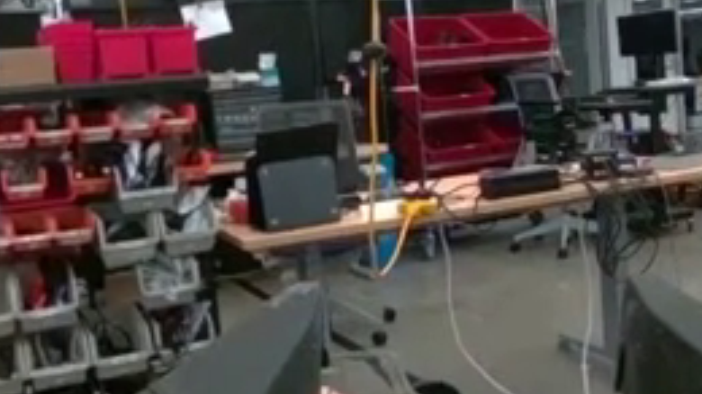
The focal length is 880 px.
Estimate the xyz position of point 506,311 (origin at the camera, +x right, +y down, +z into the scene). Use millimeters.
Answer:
(720, 527, 4037)

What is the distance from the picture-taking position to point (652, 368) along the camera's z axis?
0.093 m

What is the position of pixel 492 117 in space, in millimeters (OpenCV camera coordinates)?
(826, -467, 5040)

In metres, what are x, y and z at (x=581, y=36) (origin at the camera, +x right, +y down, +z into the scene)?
(1.446, -1.008, 5.375)

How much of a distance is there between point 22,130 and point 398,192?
3.751 ft

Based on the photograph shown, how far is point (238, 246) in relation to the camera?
241.5 centimetres

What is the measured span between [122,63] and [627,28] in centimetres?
387.1

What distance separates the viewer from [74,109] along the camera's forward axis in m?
2.247

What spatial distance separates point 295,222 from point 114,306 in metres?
0.534

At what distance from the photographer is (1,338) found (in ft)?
7.168

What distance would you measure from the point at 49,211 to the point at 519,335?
6.998 ft

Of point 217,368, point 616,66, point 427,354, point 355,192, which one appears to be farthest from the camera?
point 616,66

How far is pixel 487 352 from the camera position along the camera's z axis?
3.548 metres

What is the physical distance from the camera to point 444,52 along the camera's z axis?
4914 millimetres

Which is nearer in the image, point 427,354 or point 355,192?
point 355,192

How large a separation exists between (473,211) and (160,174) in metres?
0.930

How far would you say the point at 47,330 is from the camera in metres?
2.246

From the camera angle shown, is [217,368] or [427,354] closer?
[217,368]

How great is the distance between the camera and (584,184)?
2.852 m

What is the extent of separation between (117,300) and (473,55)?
3.129 m

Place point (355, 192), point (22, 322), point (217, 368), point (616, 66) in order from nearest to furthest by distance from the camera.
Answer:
point (217, 368)
point (22, 322)
point (355, 192)
point (616, 66)

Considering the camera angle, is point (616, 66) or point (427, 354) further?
point (616, 66)

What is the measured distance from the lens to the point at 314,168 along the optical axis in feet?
8.159
